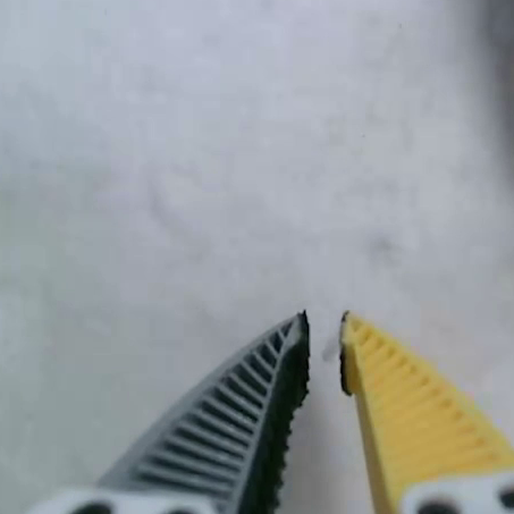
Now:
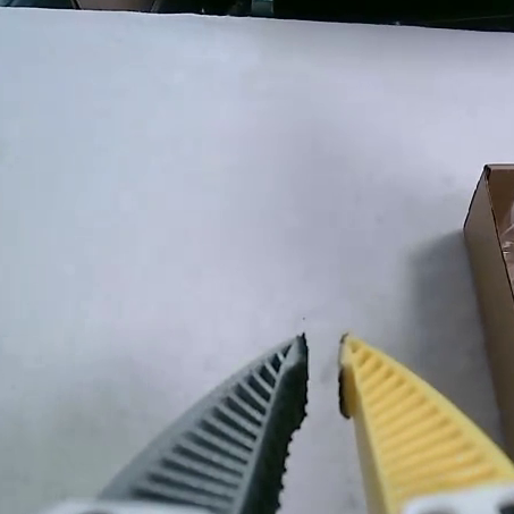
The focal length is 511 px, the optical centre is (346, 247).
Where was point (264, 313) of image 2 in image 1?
[233, 22]
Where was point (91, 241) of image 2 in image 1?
out of view
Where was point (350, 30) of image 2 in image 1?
out of view
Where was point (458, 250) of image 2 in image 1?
out of view
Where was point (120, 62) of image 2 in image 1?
out of view
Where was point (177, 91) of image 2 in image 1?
out of view
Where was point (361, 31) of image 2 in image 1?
out of view
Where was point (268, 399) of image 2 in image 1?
on the gripper
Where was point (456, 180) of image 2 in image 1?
out of view
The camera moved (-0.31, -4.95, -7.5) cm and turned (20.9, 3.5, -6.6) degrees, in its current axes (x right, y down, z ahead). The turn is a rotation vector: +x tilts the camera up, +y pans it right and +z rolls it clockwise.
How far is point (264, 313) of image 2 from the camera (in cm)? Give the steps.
Same point in image 1: (233, 22)
Lens distortion: small
Without the rotation = (233, 22) rotated by (-20.9, -3.5, 6.6) degrees = (226, 208)
Shift in y = 208 − 313 = -105 px
Pixels from centre = 208 − 247 = -39 px
Depth = (focal length × move down − pixels from centre × move ahead) ÷ shift = (511 × (-4.95) − (-39) × (-7.5)) ÷ (-105) = (-2529.45 − 292.5) ÷ (-105) = -2821.95 ÷ (-105) = 26.9 cm
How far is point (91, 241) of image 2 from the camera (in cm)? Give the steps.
Same point in image 1: out of view, so can't triangulate
Estimated depth ≈ 29.2 cm
